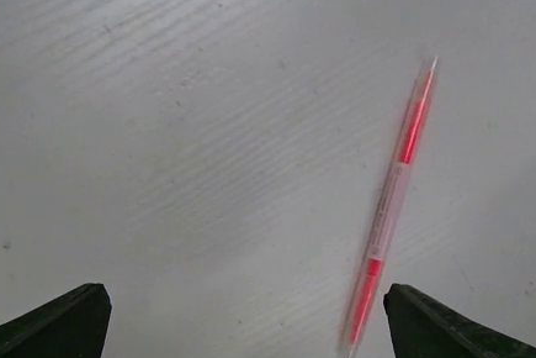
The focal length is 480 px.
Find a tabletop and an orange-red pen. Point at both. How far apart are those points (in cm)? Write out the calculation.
Tabletop: pixel (115, 87), depth ≈ 20.2 cm
Orange-red pen: pixel (386, 204), depth ≈ 23.2 cm
Offset in the image plane ≈ 13.0 cm
Depth offset = 23.2 − 20.2 = 3.0 cm
Total distance = √(offset in the image plane² + depth offset²) = √(13.0² + 3.0²) = 13.3 cm
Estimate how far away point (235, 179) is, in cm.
21.9
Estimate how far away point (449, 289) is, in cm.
25.2
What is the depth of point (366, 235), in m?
0.237
